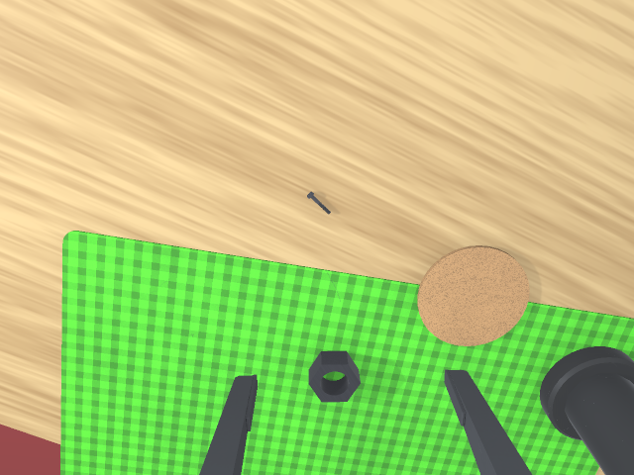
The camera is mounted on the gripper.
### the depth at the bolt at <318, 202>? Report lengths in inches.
Depth: 16.1 in.

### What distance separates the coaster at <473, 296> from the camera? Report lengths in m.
Looks like 0.439 m.

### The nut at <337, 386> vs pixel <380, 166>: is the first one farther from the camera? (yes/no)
yes

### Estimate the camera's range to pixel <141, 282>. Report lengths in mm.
About 432 mm from the camera.

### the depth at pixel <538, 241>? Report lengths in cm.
Maybe 42.8 cm.

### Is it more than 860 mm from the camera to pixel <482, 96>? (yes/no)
no

